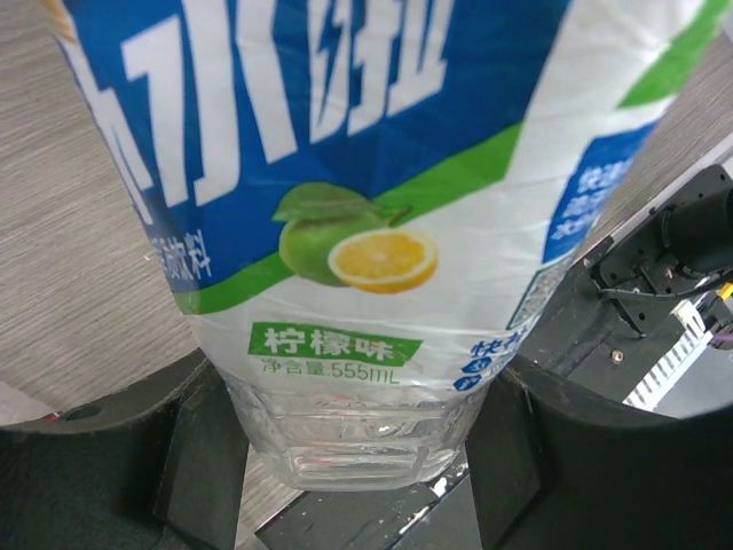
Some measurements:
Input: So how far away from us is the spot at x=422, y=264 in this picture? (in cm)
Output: 6.5 cm
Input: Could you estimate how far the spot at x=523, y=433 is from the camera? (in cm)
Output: 8.2 cm
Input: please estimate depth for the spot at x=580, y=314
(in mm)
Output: 359 mm
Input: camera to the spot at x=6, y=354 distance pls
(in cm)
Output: 24.7 cm
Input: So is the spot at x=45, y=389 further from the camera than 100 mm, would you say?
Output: yes
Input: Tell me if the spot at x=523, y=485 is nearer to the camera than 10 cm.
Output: yes
